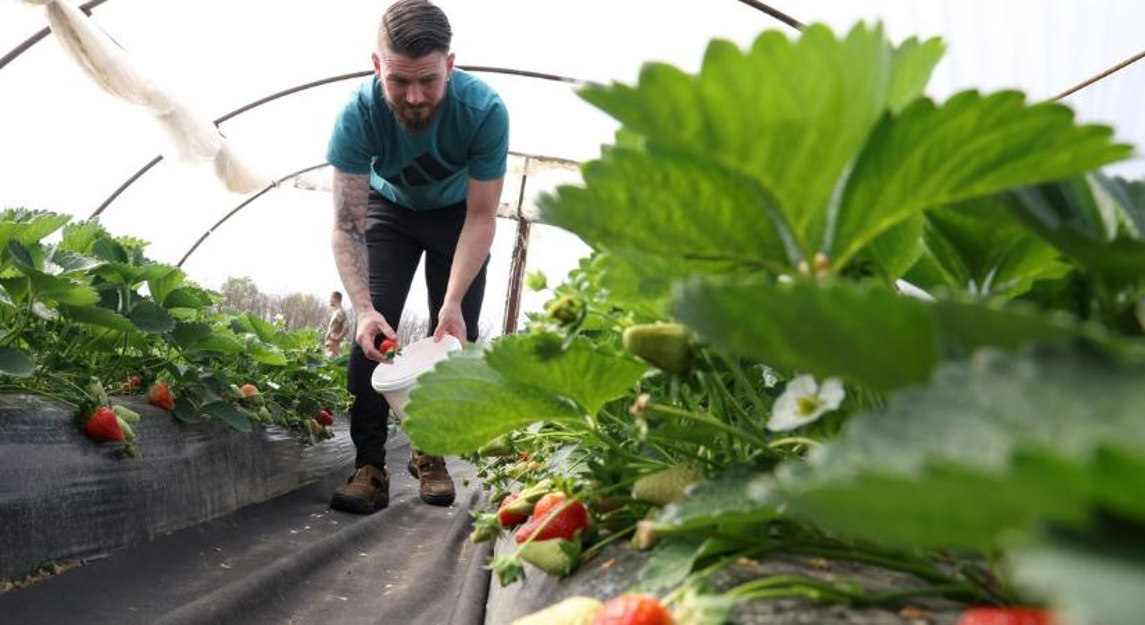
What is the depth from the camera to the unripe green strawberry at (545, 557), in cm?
75.9
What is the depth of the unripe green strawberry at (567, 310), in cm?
61.9
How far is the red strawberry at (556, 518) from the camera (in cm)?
79.6
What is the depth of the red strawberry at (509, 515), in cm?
105.6
